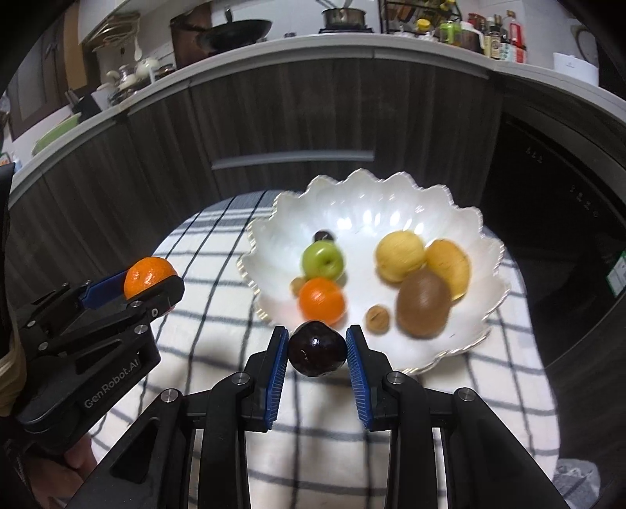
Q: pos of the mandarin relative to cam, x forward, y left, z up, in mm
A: 130, 109, -4
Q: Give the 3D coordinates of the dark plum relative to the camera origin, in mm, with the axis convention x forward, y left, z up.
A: 110, 0, -37
